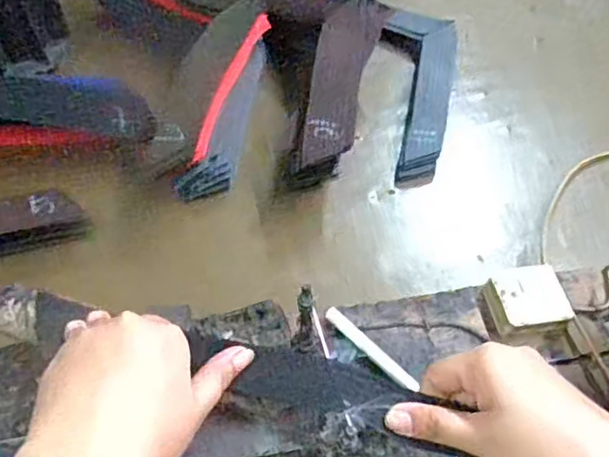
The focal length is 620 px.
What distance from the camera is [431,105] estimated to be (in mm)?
584

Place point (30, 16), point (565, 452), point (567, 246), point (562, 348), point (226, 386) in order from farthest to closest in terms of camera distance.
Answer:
1. point (30, 16)
2. point (567, 246)
3. point (562, 348)
4. point (226, 386)
5. point (565, 452)

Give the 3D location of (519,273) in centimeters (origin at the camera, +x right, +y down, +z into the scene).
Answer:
(15.3, 3.2, 44.5)

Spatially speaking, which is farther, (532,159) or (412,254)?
(532,159)

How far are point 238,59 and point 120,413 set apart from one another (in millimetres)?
388

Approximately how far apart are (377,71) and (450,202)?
18.4cm

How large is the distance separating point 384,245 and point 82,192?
0.853 feet

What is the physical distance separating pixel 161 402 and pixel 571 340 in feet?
0.961

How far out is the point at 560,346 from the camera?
1.419 ft

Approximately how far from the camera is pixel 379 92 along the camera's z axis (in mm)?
644

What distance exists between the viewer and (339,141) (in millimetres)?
505

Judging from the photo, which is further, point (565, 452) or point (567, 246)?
point (567, 246)

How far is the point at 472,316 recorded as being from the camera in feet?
1.443

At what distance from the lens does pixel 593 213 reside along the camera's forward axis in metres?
0.539

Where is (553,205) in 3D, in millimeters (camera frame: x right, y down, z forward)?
(217, -20, 546)

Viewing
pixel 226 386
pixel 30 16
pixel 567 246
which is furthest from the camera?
pixel 30 16

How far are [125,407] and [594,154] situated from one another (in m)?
0.486

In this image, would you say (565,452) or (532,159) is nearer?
(565,452)

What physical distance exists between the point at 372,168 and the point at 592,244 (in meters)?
0.196

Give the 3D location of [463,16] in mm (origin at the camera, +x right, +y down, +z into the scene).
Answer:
(184, -245, 734)

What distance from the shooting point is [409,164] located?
566 millimetres

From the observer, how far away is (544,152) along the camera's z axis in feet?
1.943

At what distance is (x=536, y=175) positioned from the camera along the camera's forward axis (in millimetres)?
569
